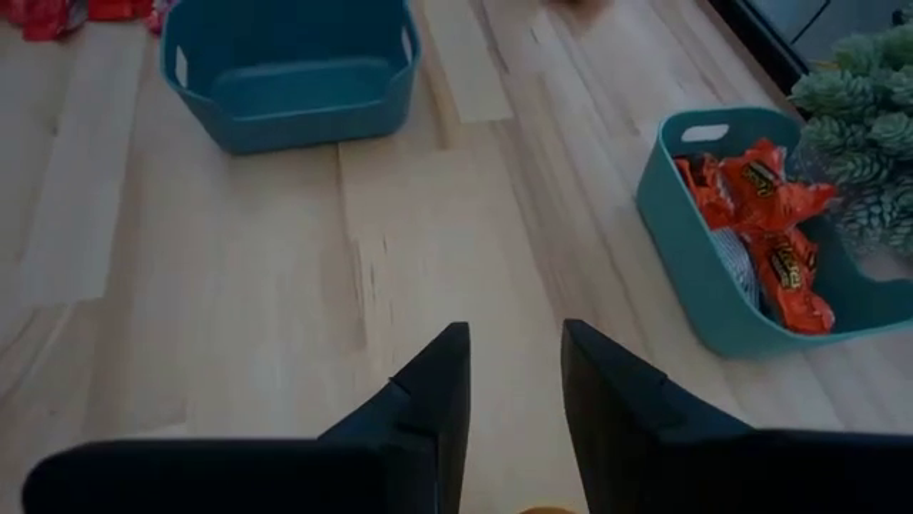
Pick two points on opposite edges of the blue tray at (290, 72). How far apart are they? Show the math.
Real size ~ 14.6 cm
Opposite edges: (166, 77), (412, 77)
Size in the image = 412 - 166 = 246 px
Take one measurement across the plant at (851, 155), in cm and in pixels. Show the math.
Real size ~ 12.0 cm
Opposite edges: (851, 36), (851, 244)
Size in the image = 244 - 36 = 208 px
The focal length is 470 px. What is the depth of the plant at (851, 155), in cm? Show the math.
Depth = focal length * real size / size in the image = 470 * 12.0 / 208 = 27.1 cm
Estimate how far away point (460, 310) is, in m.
0.27
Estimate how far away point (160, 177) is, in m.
0.30
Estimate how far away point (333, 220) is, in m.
0.29
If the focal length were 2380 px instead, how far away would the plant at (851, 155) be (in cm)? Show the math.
Depth = focal length * real size / size in the image = 2380 * 12.0 / 208 = 137.3 cm
